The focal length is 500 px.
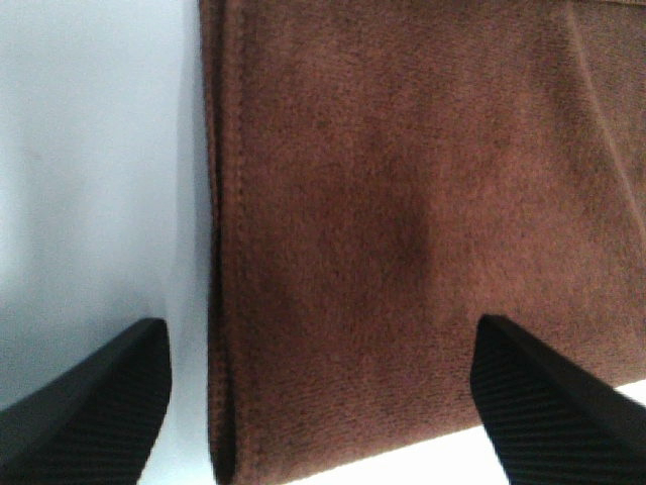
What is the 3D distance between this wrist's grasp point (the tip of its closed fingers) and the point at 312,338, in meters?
0.015

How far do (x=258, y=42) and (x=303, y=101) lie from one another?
1.8 cm

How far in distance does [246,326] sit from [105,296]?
3.4 centimetres

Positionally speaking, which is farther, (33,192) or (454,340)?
(454,340)

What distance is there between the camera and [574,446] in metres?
0.079

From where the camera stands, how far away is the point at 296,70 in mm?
133

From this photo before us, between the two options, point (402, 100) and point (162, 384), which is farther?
point (402, 100)

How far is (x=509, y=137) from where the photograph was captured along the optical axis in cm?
17.0

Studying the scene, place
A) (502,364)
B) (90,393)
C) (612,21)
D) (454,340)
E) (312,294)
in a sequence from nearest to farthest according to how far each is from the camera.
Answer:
(90,393)
(502,364)
(312,294)
(454,340)
(612,21)

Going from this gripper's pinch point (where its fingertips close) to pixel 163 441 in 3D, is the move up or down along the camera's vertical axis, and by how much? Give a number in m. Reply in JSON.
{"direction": "down", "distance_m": 0.024}

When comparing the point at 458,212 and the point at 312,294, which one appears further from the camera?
the point at 458,212

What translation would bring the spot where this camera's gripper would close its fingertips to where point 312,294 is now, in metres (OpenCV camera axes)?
(-0.002, -0.011, 0.015)

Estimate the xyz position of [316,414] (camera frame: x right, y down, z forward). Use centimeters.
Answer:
(-0.1, 5.2, 13.3)

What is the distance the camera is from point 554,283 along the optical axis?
0.183 metres

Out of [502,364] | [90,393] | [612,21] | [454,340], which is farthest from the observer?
[612,21]

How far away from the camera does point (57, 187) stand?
11.2cm

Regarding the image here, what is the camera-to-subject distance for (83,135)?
0.114 meters

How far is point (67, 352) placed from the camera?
11.5cm

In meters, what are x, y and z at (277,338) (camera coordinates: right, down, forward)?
(-0.012, 0.031, 0.131)

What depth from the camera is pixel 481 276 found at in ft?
0.547

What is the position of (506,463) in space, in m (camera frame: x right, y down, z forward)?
(0.039, 0.051, 0.105)

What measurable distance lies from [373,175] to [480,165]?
42mm

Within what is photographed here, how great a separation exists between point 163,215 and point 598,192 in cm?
16.0

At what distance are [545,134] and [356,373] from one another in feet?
0.353

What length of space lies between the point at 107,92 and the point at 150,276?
1.74 inches

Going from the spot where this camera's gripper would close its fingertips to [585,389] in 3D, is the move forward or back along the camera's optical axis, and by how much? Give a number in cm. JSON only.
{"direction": "back", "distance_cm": 3.6}

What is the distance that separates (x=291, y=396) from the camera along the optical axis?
131 mm
